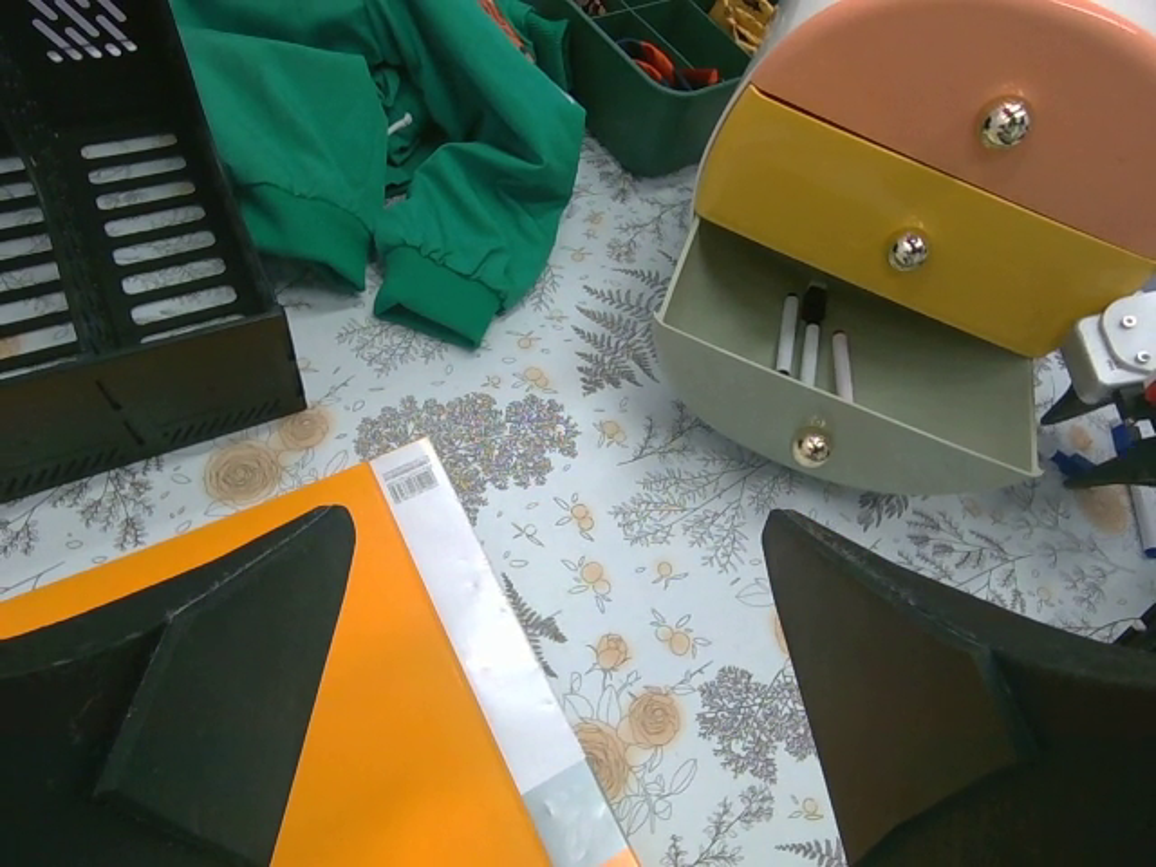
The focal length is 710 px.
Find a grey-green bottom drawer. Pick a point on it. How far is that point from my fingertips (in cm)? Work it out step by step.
Where the fingertips would meet: at (557, 526), depth ≈ 14.9 cm
Grey-green bottom drawer: at (941, 416), depth ≈ 43.3 cm
Ahead = object depth − fingertip depth = 43.3 − 14.9 = 28.4 cm
Right of the fingertips ≈ 23.4 cm
Down from the fingertips ≈ -3.3 cm
Total distance = √(ahead² + right² + down²) = √(28.4² + 23.4² + (-3.3)²) = 36.9 cm
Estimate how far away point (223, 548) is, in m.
0.358
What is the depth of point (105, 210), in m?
0.439
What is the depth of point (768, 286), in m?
0.480
